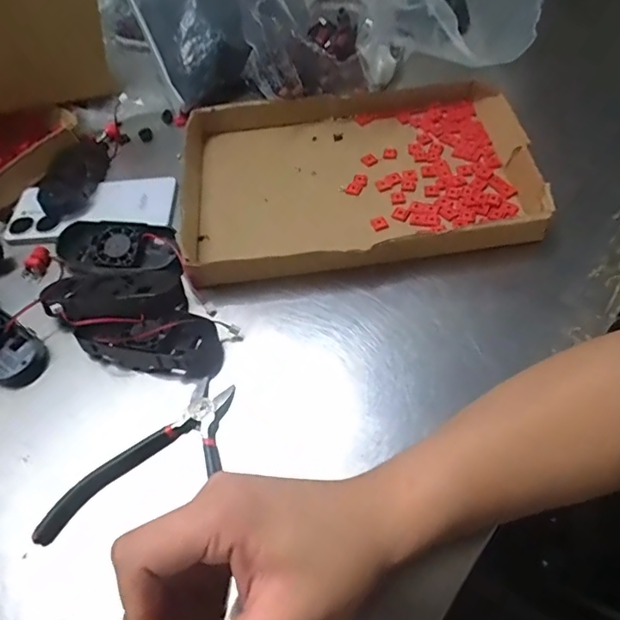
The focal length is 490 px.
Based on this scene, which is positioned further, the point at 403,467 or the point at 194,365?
the point at 194,365

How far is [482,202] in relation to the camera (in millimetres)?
441

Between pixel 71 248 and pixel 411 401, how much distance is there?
342mm

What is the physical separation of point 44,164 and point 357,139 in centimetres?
34.2

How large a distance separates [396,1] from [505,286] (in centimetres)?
42.7

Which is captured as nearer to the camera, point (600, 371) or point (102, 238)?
point (600, 371)

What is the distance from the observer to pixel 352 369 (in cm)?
36.5

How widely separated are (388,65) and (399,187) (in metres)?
0.198

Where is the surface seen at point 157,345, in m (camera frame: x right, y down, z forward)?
(-0.115, 0.027, 0.366)

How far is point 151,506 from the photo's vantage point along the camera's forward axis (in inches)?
18.35

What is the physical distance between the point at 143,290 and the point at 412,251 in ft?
0.731

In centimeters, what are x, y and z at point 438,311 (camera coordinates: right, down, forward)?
(10.3, 0.1, 38.7)

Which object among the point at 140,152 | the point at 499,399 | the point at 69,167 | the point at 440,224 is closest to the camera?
the point at 499,399

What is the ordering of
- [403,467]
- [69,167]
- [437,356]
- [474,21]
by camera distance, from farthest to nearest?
[474,21] > [69,167] > [437,356] > [403,467]

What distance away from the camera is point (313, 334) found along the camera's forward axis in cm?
38.4

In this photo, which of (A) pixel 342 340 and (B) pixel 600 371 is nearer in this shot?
(B) pixel 600 371

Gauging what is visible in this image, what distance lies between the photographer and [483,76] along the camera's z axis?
1.978 ft

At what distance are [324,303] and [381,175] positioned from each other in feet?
0.564

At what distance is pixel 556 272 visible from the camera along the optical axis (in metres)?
0.400

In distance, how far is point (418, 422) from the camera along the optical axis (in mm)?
333

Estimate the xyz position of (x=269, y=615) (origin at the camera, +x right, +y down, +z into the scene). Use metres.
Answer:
(-0.016, 0.123, 0.195)

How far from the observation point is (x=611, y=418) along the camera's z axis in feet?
0.894

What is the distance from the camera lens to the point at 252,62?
0.554 meters
